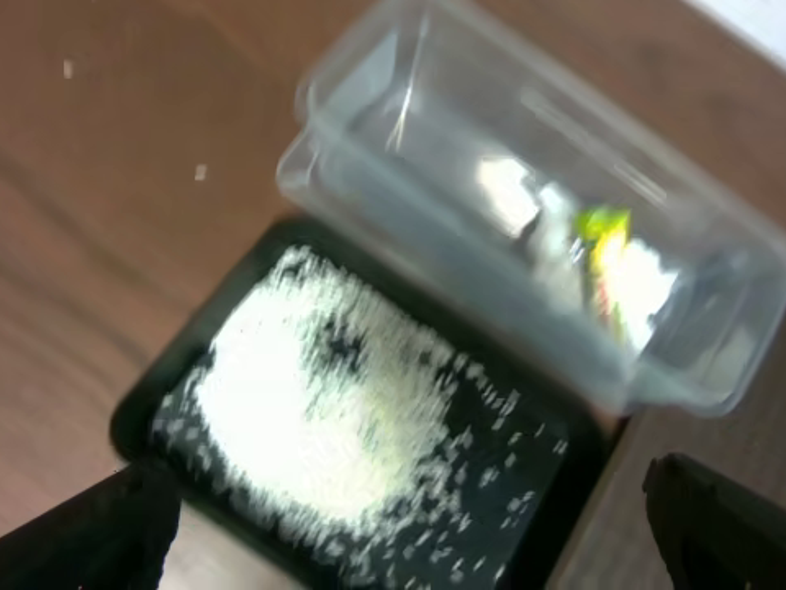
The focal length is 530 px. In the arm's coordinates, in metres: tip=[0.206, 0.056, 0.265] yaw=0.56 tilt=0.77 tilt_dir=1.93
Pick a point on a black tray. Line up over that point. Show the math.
Black tray: at (297, 231)
Going straight down, the gripper lands at: (322, 464)
Gap right in the picture: about -0.028 m
Gap up in the picture: about 0.163 m
Picture right, in the arm's axes = (cos(yaw), sin(yaw)) = (cos(0.56), sin(0.56)) = (0.847, 0.531)
Picture up, in the arm's axes = (-sin(yaw), cos(yaw)) = (-0.531, 0.847)
Move = gap right * picture right + gap up * picture up = -0.028 * (0.847, 0.531) + 0.163 * (-0.531, 0.847) = (-0.110, 0.123) m
New position = tip + move = (0.206, 0.056) + (-0.110, 0.123) = (0.096, 0.179) m
Length of the move = sqrt((-0.110)^2 + 0.123^2) = 0.165 m
Lined up already (within 0.02 m)? 0.165 >= 0.02, so no
